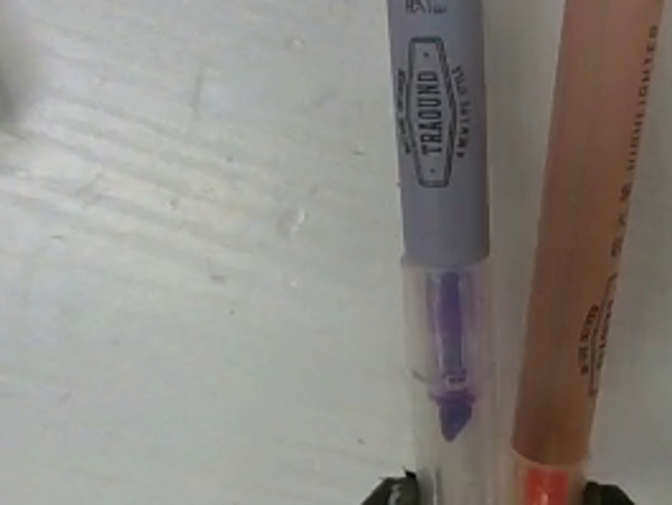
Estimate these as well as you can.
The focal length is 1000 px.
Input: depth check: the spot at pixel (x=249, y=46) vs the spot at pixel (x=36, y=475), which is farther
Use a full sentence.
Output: For the spot at pixel (x=249, y=46) versus the spot at pixel (x=36, y=475), the deeper object is the spot at pixel (x=36, y=475).
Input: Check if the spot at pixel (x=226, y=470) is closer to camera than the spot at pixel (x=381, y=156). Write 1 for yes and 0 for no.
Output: 0
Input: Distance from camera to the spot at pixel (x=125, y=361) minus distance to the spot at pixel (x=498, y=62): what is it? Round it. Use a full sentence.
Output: The extra depth of the spot at pixel (x=125, y=361) over the spot at pixel (x=498, y=62) is 1 inch.
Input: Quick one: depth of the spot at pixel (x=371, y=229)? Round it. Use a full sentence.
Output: The depth at the spot at pixel (x=371, y=229) is 6 inches.
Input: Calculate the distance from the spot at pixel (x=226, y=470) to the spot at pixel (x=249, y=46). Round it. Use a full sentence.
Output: In the real scene, the spot at pixel (x=226, y=470) and the spot at pixel (x=249, y=46) are separated by 3 inches, point to point.
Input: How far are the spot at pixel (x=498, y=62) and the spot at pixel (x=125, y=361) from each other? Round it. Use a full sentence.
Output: From the spot at pixel (x=498, y=62) to the spot at pixel (x=125, y=361) it is 3 inches.
